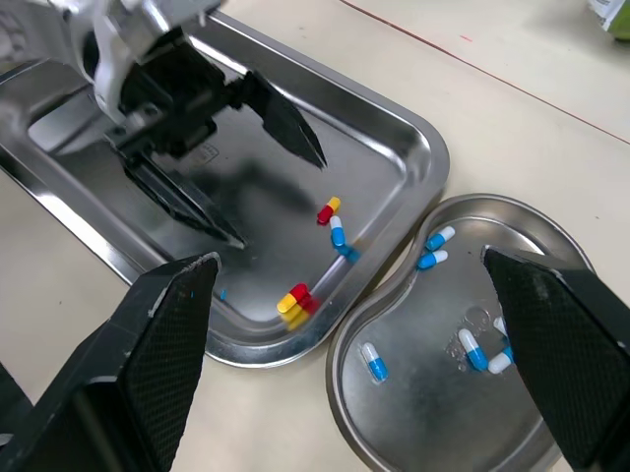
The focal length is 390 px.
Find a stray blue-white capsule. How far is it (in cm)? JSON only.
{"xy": [377, 366], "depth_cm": 19.9}
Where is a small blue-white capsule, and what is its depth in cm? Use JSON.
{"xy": [436, 241], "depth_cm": 23.7}
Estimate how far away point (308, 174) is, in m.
0.273
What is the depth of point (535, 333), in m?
0.079
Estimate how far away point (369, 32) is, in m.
0.353
